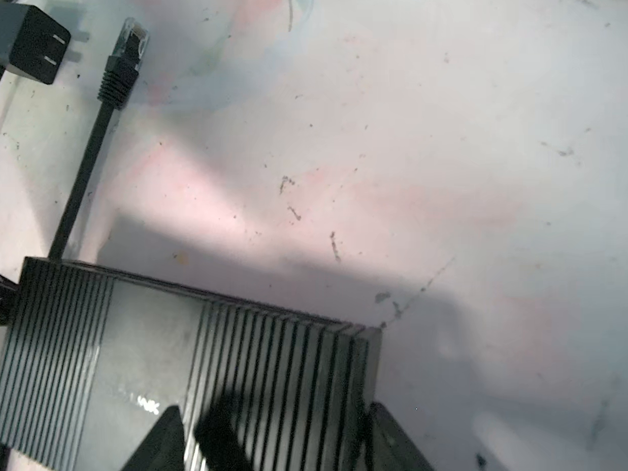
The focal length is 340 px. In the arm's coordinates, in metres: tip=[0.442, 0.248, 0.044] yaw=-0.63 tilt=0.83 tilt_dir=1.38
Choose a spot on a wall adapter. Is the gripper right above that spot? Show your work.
Wall adapter: at (23, 39)
Spot straight below the gripper: (263, 422)
Error right in the image ≈ -0.151 m
Error up in the image ≈ 0.175 m
Image right, in the arm's axes = (cos(yaw), sin(yaw)) = (cos(-0.63), sin(-0.63)) = (0.808, -0.589)
Image up, in the arm's axes = (-sin(yaw), cos(yaw)) = (0.589, 0.808)
Move = error right × image right + error up × image up = -0.151 × (0.808, -0.589) + 0.175 × (0.589, 0.808) = (-0.019, 0.230) m
New position = tip + move = (0.442, 0.248) + (-0.019, 0.230) = (0.423, 0.478) m
Length of the move = √((-0.019)² + 0.230²) = 0.231 m
Lined up (within 0.02 m)? 0.231 ≥ 0.02, so no
